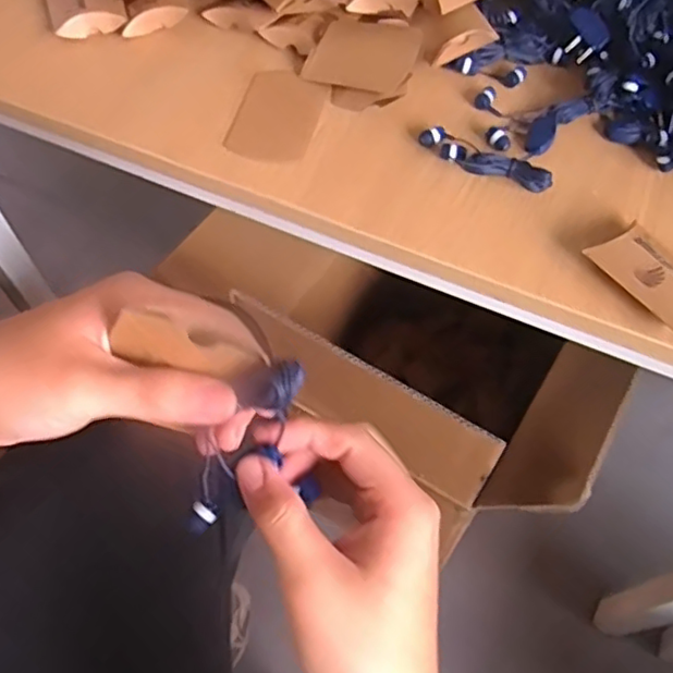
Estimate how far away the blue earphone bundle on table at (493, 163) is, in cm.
45.0
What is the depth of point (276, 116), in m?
0.48
